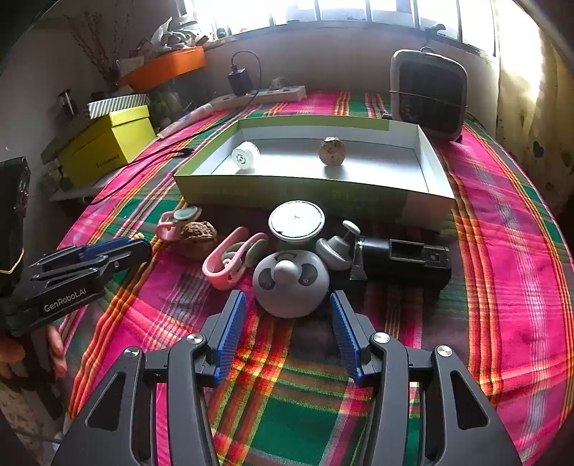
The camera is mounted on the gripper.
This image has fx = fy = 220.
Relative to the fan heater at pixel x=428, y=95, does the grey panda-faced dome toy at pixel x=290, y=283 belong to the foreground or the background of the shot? The foreground.
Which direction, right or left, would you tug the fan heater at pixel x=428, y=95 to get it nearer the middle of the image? Left.
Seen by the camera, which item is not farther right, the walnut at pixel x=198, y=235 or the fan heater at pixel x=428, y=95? The walnut.
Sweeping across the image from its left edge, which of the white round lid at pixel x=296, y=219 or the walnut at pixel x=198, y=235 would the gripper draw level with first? The walnut.
